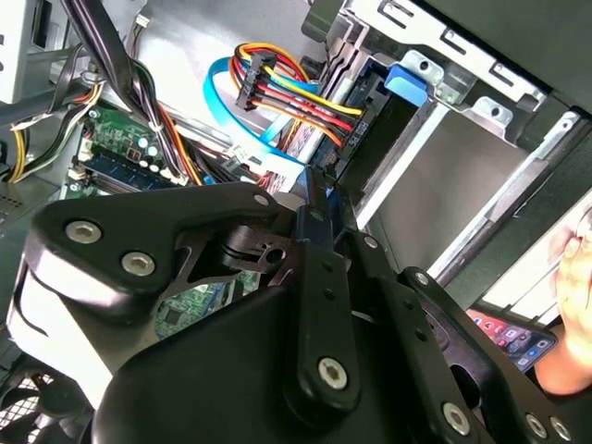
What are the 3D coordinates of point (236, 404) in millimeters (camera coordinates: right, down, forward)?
(-10, 30, 59)

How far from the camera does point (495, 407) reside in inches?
3.30

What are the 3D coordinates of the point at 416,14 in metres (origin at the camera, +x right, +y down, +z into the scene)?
(0.041, -0.068, 0.121)

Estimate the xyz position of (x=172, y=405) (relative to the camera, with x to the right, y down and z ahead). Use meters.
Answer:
(-0.018, 0.028, 0.055)

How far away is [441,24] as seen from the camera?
0.399 ft

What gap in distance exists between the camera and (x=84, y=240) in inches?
2.67

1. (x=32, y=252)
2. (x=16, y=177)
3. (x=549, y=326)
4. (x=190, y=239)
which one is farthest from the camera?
(x=549, y=326)

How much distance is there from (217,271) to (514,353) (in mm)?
447

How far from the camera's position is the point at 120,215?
0.078 meters

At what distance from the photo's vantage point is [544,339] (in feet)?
1.367

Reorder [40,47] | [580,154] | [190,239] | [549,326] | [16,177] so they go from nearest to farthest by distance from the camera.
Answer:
[190,239]
[580,154]
[40,47]
[16,177]
[549,326]

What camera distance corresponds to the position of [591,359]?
0.400m

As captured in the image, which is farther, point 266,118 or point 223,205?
point 266,118

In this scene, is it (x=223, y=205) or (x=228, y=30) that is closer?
(x=223, y=205)

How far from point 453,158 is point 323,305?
7.71 inches

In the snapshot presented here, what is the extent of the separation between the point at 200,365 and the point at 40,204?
1.038 ft

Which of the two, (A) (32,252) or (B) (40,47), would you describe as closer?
(A) (32,252)

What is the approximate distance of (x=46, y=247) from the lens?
63 mm

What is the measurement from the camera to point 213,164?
259 millimetres

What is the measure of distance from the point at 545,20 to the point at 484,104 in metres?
0.034

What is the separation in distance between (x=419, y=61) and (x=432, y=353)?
0.354 ft

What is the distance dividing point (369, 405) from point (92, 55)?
214 mm

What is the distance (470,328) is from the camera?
10.2cm
